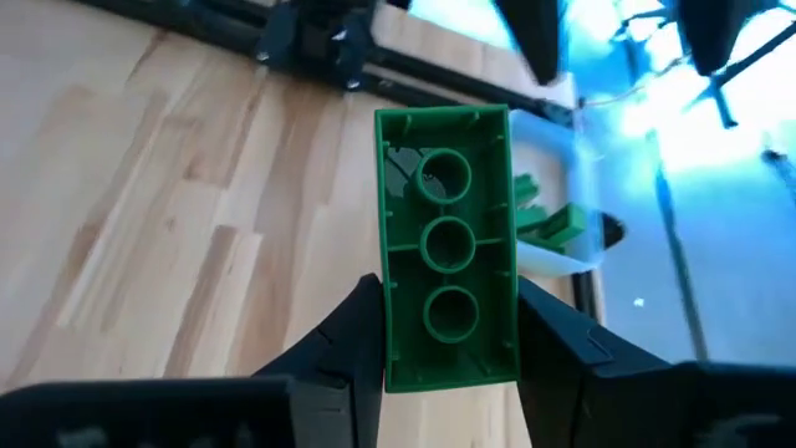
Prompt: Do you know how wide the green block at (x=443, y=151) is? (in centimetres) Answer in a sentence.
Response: The real-world width of the green block at (x=443, y=151) is close to 3.3 centimeters.

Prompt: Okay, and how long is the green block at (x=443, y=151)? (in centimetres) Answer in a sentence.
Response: The longest measurement of the green block at (x=443, y=151) is around 6.8 centimeters.

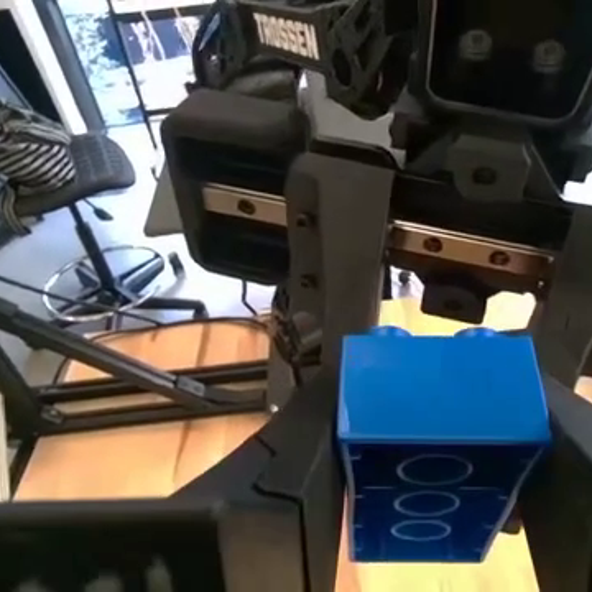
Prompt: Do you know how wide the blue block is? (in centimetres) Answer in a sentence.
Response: The real-world width of the blue block is close to 3.0 centimeters.

